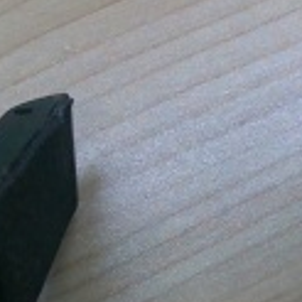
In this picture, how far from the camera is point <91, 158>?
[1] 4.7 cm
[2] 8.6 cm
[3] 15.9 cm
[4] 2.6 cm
3

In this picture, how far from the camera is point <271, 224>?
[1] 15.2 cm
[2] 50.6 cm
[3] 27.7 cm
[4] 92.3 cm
1

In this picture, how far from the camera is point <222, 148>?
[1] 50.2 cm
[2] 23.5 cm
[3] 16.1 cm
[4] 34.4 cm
3

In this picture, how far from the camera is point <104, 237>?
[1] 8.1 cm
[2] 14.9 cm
2

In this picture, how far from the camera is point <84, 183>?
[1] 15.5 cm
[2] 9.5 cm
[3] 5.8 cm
1

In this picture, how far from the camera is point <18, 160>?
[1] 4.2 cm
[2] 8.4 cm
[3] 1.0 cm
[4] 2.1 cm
2

